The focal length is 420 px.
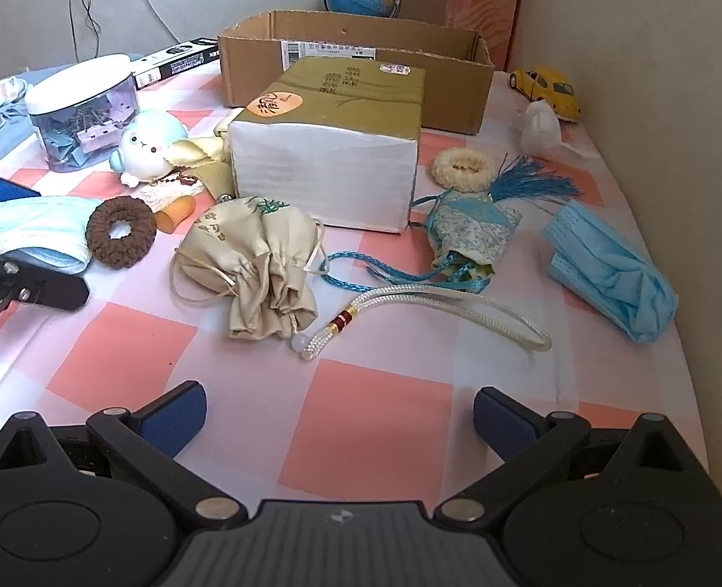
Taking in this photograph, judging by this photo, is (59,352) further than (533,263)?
No

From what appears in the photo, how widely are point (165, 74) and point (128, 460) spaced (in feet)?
1.605

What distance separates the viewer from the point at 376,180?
0.653ft

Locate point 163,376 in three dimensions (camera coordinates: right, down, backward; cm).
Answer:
(-8.0, 3.4, -15.4)

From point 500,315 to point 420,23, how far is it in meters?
0.334

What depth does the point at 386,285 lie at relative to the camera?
19.7 cm

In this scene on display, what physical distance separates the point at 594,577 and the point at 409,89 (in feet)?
0.803

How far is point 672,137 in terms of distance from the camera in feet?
0.722

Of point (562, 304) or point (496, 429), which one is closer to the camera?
point (496, 429)

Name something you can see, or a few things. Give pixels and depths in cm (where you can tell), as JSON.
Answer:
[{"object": "beige drawstring pouch", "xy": [261, 255], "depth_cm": 15.8}, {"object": "blue tasselled sachet", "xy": [473, 228], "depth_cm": 19.2}, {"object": "yellow toy car", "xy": [549, 85], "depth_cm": 36.8}, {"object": "open cardboard box", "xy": [355, 56]}, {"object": "cream scrunchie", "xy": [461, 167], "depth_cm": 28.0}, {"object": "white cord", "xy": [400, 290]}]

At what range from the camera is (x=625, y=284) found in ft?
0.576

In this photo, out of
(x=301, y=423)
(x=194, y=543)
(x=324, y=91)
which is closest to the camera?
(x=194, y=543)

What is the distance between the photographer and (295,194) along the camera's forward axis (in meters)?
0.212

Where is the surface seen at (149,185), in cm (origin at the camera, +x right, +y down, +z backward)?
(-13.7, -7.1, -24.0)

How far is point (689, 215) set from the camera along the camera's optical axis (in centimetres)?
20.2

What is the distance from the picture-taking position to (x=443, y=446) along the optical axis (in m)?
0.142

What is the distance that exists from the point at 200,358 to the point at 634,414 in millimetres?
191

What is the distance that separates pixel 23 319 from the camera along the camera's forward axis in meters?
0.162
